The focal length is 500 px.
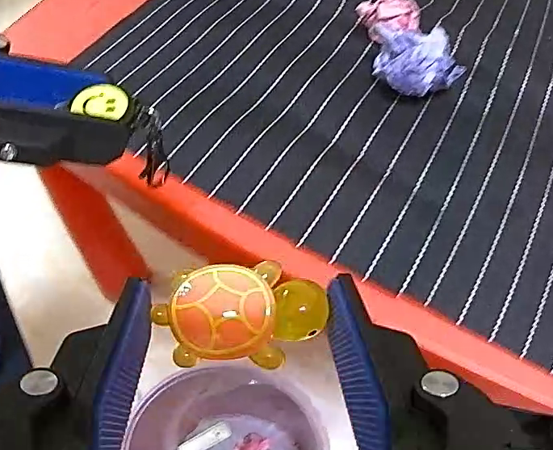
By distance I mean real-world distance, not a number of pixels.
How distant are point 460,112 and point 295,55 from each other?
12.8 centimetres

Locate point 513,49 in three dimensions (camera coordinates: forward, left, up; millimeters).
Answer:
(353, -195, 135)

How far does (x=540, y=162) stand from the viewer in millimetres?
295

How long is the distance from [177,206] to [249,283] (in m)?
0.176

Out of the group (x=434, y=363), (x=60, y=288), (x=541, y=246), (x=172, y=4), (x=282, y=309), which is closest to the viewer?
(x=282, y=309)

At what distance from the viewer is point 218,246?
28.3cm

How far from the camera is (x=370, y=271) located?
10.24 inches

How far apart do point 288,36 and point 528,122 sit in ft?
0.632

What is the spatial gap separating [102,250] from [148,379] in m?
0.209

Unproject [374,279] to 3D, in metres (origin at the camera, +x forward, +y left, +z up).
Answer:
(0.257, -0.052, -0.029)

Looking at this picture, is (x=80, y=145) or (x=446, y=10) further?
(x=446, y=10)

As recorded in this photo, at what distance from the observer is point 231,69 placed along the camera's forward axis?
0.349 meters

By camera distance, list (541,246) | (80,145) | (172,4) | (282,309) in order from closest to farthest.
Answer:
(282,309) < (80,145) < (541,246) < (172,4)

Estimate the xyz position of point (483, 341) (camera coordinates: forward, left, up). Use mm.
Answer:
(237, -107, -62)

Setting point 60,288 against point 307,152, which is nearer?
point 307,152

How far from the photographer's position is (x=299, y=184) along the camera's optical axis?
0.954 ft

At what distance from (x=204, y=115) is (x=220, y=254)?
97 millimetres

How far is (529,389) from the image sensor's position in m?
0.221

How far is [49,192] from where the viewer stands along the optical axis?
526 mm

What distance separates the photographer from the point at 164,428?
1.809 feet

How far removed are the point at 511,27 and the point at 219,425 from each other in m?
0.573

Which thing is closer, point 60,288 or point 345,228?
point 345,228

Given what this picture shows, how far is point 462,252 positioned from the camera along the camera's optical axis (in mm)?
265
